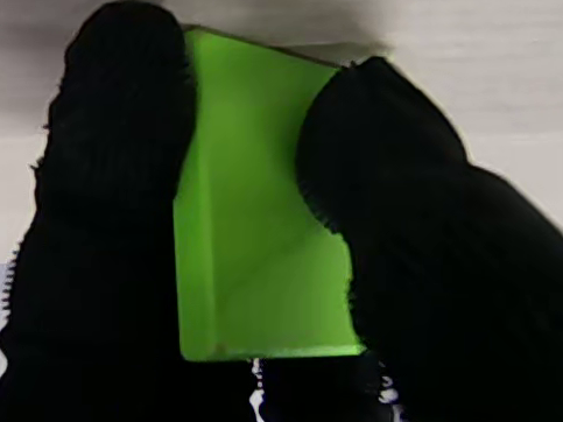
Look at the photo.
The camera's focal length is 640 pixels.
Give me the range from the camera to the spot at pixel <197, 192>. Roughly is fine. ~9 centimeters
Could you estimate how far the spot at pixel <445, 23> is from the camera? Roughly is fine. ~10 centimeters
What is the Euclidean distance between the spot at pixel <445, 23> and the spot at pixel <99, 206>? Roughly is fine. ~6 centimeters
